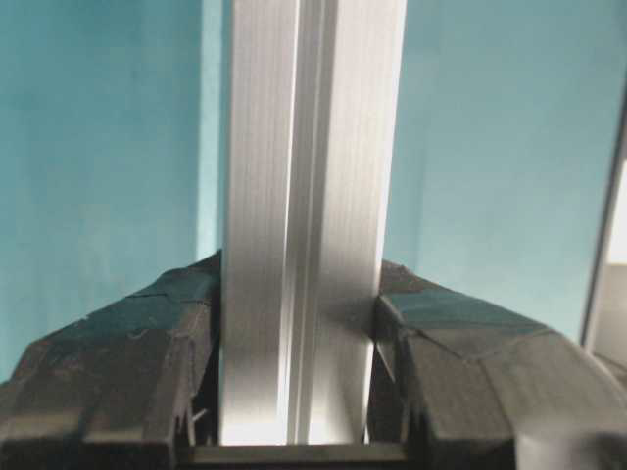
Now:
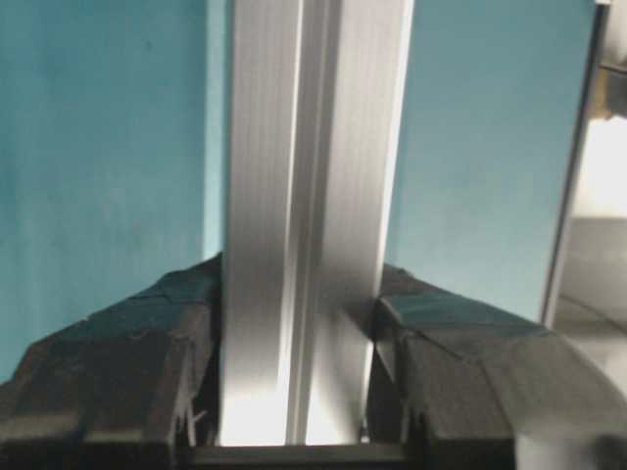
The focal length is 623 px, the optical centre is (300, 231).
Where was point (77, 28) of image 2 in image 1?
[58, 57]
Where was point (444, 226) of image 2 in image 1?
[466, 274]
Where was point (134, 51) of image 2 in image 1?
[121, 81]
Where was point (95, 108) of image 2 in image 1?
[76, 144]
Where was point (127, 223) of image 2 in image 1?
[111, 274]
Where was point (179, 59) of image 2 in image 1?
[171, 89]
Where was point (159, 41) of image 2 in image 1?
[148, 70]
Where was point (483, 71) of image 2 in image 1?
[506, 102]
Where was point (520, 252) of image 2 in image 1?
[551, 301]
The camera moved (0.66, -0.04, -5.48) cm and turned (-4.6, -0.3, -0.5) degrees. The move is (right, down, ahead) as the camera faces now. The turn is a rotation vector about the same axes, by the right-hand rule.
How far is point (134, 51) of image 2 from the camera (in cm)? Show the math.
Same point in image 1: (121, 81)
Lens distortion: small
Without the rotation = (121, 81) rotated by (4.6, 0.3, 0.5) degrees = (122, 26)
Shift in y = 26 - 51 = -25 px
Pixels from centre = 26 - 231 = -205 px
Depth = (focal length * move down - pixels from centre * move ahead) / shift = (623 * (-0.04) - (-205) * (-5.48)) / (-25) = (-24.92 - 1123.4) / (-25) = -1148.32 / (-25) = 45.9 cm
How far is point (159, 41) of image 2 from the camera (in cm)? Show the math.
Same point in image 1: (148, 70)
Lens distortion: small
Without the rotation = (148, 70) rotated by (4.6, 0.3, 0.5) degrees = (149, 14)
Shift in y = 14 - 41 = -27 px
Pixels from centre = 14 - 231 = -217 px
Depth = (focal length * move down - pixels from centre * move ahead) / shift = (623 * (-0.04) - (-217) * (-5.48)) / (-27) = (-24.92 - 1189.16) / (-27) = -1214.08 / (-27) = 45.0 cm
